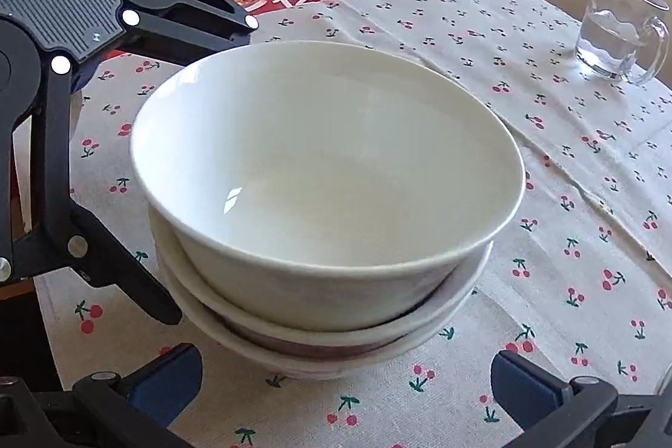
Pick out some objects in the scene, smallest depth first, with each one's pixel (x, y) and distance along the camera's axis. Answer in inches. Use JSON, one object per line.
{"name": "white plate", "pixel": [204, 319], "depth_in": 4.7}
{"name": "white ceramic bowl", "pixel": [315, 186], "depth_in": 6.4}

